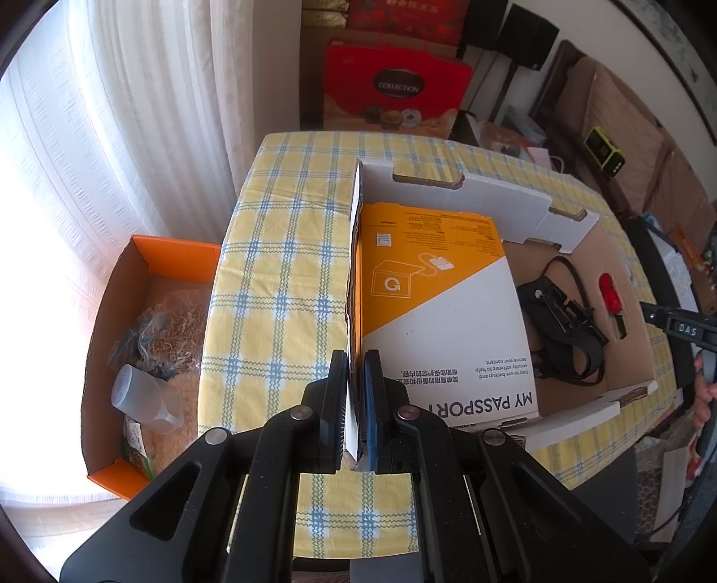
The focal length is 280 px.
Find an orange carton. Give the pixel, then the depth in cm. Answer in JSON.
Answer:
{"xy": [170, 260], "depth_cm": 29.3}

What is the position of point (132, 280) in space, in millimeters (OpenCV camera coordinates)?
(-285, -10, 269)

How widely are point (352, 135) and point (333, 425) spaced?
0.32 m

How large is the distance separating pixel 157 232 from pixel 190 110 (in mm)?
190

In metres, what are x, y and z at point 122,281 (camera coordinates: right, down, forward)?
(-0.284, -0.009, 0.248)

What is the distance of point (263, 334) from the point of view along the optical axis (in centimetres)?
17.8

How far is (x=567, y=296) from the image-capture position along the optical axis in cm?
21.4

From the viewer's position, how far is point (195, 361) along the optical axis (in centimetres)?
27.5

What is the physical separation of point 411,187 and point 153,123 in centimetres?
29.8

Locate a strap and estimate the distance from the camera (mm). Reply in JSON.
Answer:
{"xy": [560, 323], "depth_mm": 174}

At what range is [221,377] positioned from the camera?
0.16 m

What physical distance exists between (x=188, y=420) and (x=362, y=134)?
15.70 inches

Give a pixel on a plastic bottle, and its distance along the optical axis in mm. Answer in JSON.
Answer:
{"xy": [148, 399], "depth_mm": 219}

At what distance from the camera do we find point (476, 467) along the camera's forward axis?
0.06m

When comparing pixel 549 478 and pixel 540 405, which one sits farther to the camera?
pixel 540 405

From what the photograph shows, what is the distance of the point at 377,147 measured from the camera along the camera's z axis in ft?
0.95

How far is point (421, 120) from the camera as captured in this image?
57.7cm

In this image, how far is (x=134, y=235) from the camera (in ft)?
0.82

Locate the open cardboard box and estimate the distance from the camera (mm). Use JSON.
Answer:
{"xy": [502, 202], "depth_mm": 195}

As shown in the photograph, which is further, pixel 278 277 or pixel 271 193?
pixel 271 193
